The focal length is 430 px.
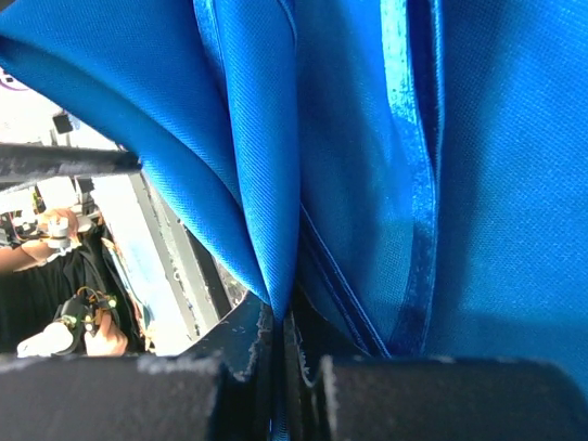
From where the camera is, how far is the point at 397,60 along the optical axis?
0.08m

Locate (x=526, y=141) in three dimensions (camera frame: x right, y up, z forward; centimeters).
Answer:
(3.9, 1.3, 7.2)

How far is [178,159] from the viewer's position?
0.347ft

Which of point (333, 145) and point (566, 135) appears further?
point (333, 145)

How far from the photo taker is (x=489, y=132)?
0.250ft

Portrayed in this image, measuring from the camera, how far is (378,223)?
0.348ft

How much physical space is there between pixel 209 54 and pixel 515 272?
84 mm

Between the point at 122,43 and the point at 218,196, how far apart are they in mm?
43

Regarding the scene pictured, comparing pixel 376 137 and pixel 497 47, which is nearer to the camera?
pixel 497 47

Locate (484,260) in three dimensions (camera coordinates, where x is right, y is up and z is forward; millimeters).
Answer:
(39, -8, 86)

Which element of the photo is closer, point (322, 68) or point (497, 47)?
point (497, 47)

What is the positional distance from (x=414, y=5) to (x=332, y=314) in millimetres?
82

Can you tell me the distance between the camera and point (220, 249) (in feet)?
0.35

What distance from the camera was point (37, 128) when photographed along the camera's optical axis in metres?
0.71

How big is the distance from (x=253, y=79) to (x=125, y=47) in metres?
0.03

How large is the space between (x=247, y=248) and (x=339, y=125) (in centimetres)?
3.8

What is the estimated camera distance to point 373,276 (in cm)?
11.2

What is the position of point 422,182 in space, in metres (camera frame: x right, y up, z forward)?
(0.026, 0.008, 0.086)

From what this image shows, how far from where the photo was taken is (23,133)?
0.69 m

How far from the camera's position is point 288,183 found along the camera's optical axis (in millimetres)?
100

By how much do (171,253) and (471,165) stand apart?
0.30 meters
